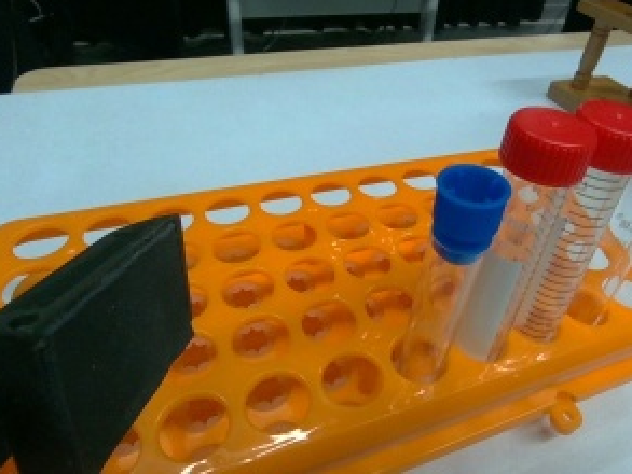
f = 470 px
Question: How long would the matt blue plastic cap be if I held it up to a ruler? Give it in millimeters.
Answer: 23 mm

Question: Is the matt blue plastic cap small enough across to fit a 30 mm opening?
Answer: Yes

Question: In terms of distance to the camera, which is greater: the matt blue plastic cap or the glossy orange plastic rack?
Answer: The glossy orange plastic rack

